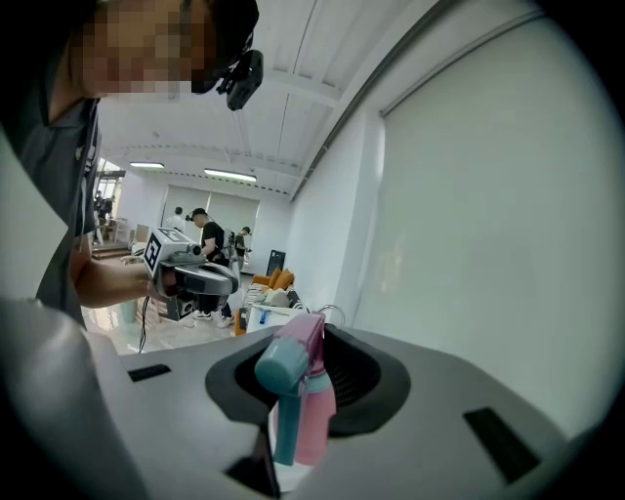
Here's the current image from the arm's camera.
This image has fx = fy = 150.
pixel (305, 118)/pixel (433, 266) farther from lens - Pixel (305, 118)
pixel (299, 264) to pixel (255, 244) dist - 1.76 m
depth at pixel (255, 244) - 3.37 m
